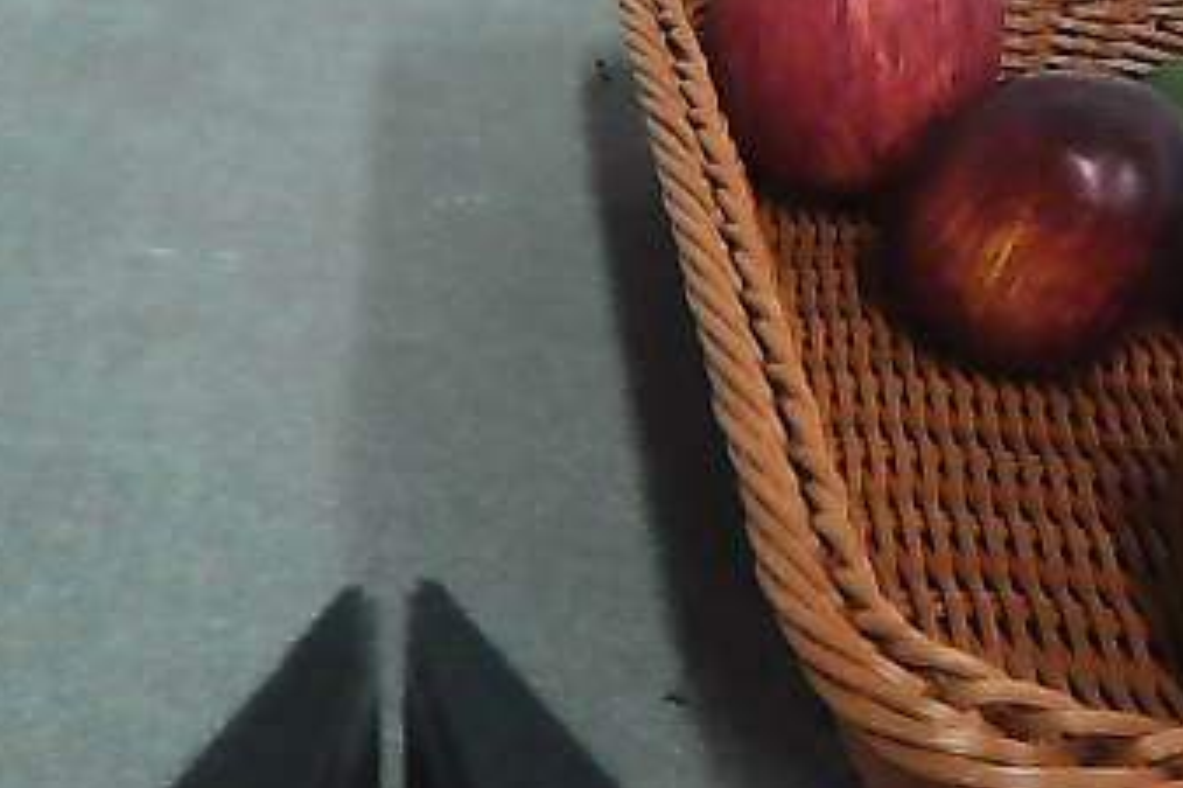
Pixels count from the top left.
Can you estimate how wide the dark red-purple fruit at [1051, 218] actually is (cm)? Just the number. 5.6
What's the camera's distance to the dark red-purple fruit at [1051, 218] (cm)? Just the number. 31.7
How far does the camera sit from the red apple at [859, 29] (cm)? Just the number. 36.2
